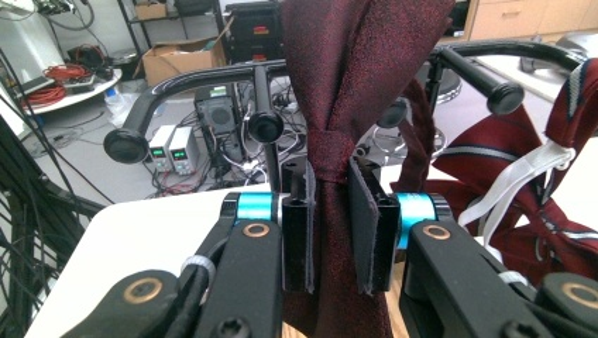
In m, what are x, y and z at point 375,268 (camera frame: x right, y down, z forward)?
(0.019, 0.025, 0.077)

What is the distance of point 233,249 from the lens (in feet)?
0.207

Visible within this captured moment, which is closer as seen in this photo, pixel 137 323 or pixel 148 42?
pixel 137 323

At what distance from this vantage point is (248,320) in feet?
0.154

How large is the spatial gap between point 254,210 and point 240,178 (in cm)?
136.3

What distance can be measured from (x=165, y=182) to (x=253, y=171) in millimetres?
451

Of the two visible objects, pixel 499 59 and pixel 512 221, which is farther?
pixel 499 59

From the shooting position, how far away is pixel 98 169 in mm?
1667

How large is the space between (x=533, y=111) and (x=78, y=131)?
111.12 inches

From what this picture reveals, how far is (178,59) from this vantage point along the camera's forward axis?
2.127m

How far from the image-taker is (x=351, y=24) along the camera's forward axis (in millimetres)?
87

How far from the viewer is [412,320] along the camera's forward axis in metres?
0.071

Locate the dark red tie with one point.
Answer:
(353,92)

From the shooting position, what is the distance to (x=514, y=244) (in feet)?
0.625

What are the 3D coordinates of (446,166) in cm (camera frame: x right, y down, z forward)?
(9.2, -0.1, 19.1)

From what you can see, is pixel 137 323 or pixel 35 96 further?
pixel 35 96

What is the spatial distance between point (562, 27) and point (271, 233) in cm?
339.3

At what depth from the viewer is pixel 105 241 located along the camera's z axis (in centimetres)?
34.2
